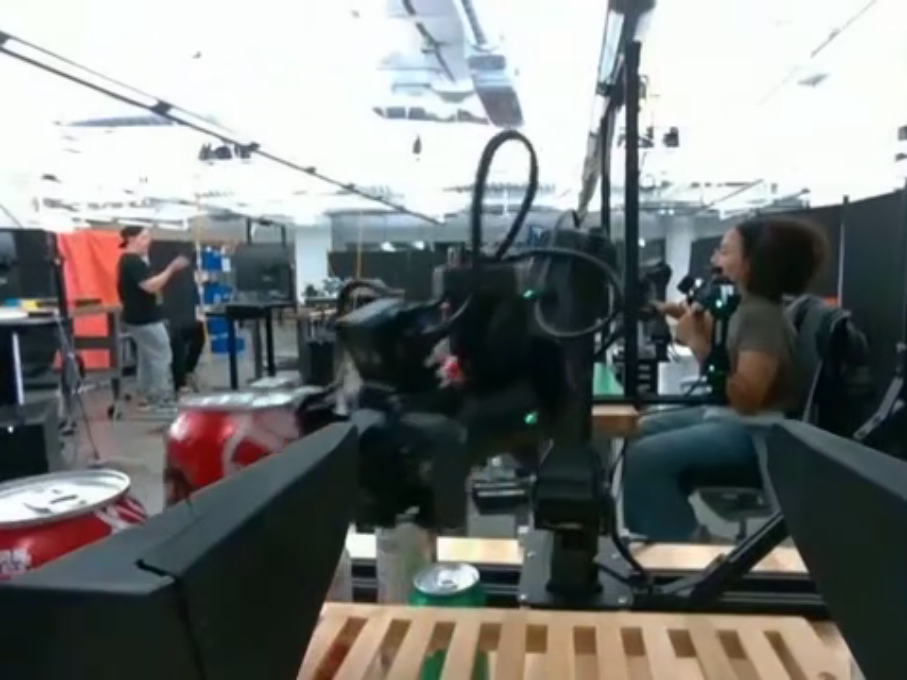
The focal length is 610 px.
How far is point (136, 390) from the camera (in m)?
4.79
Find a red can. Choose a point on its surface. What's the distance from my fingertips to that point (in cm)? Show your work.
Where the fingertips would meet: pixel (570, 451), depth ~ 11.0 cm
Red can: pixel (235, 425), depth ~ 34.9 cm
Ahead = object depth - fingertip depth = 34.9 - 11.0 = 23.9 cm
Right of the fingertips ~ -17.0 cm
Down from the fingertips ~ 2.7 cm
Total distance = sqrt(ahead**2 + right**2 + down**2) = sqrt(23.9**2 + (-17.0)**2 + 2.7**2) = 29.5 cm
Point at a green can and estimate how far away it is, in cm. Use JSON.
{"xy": [448, 578], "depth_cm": 51.5}
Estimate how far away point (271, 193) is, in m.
5.19
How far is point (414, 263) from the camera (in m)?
5.37
